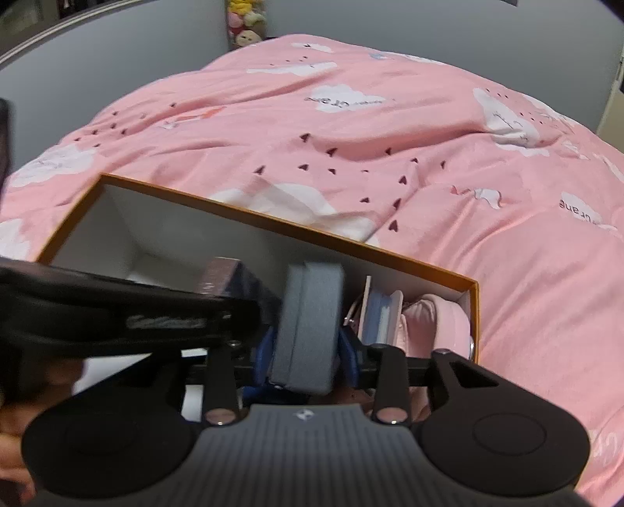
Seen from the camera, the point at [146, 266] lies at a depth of 0.280 m.
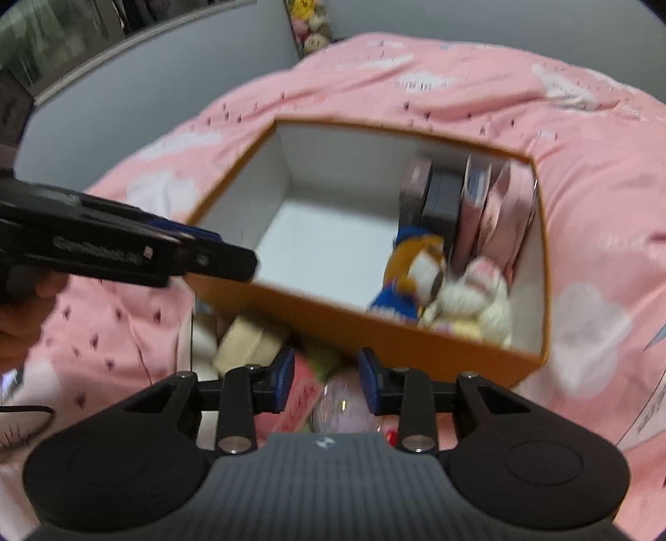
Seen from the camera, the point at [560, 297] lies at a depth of 0.218 m.
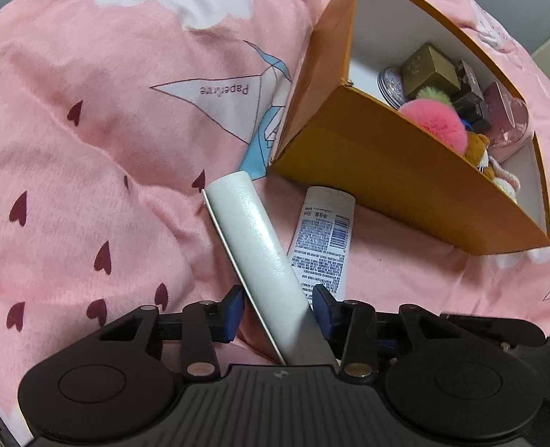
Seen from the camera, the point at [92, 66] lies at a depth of 0.101 m.
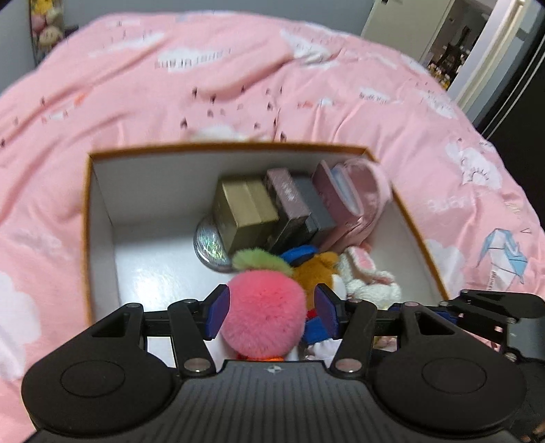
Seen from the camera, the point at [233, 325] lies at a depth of 0.193 m.
